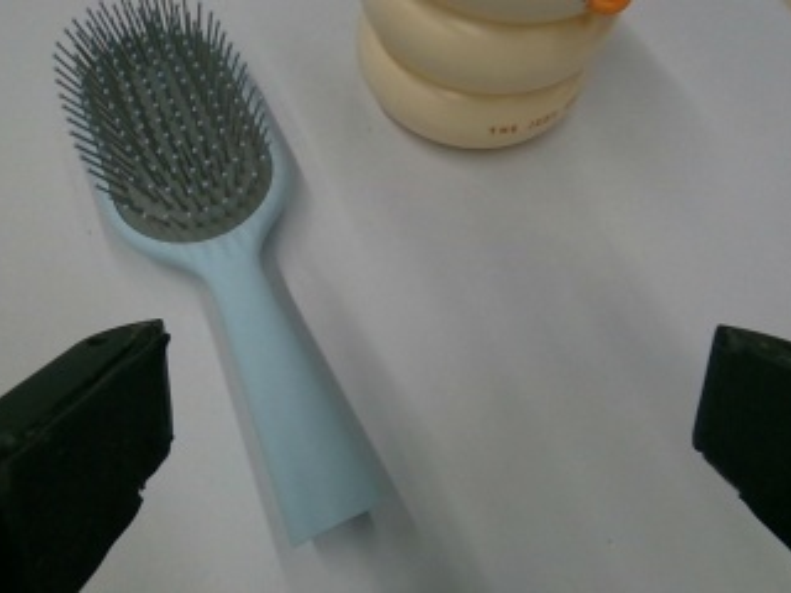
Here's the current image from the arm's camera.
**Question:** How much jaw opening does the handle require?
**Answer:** The handle has a width of 27mm.

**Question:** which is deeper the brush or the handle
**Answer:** Of the brush and the handle, the one with the larger depth is the brush.

